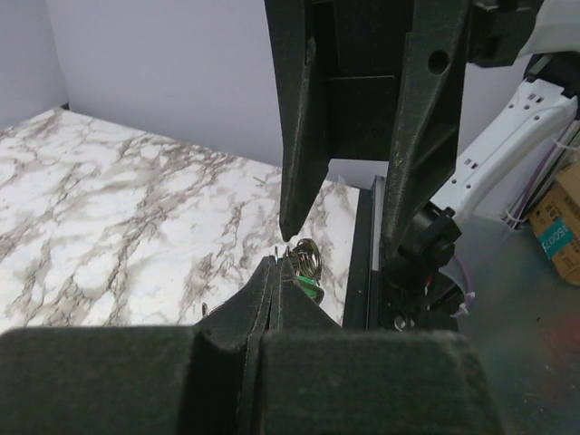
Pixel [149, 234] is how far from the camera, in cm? The camera is 53.9 cm from pixel [149, 234].
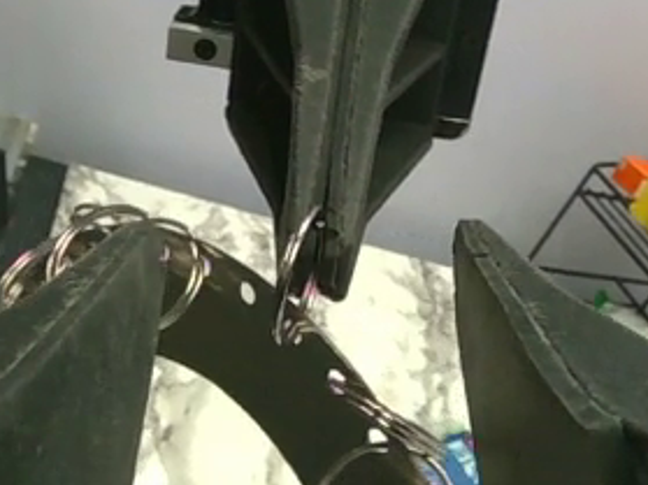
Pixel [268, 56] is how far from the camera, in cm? The camera is 19.3 cm from pixel [268, 56].
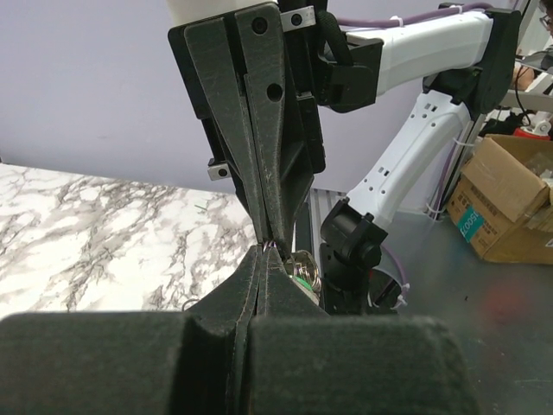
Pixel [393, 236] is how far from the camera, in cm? The camera is 71.2 cm from pixel [393, 236].
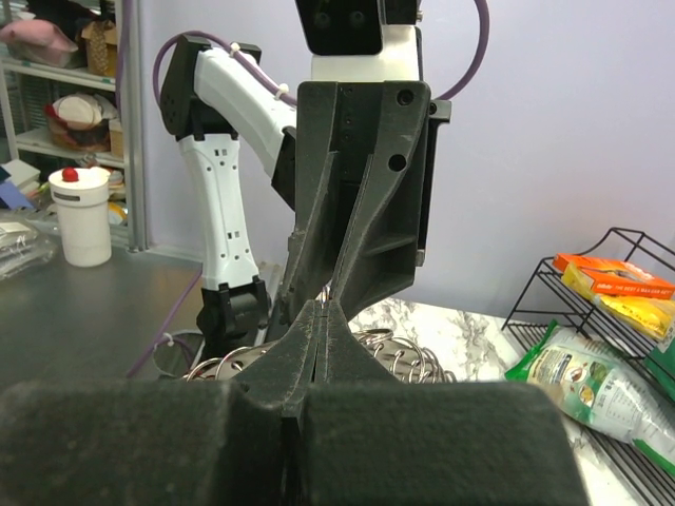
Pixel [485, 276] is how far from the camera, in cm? The camera is 86.8 cm from pixel [485, 276].
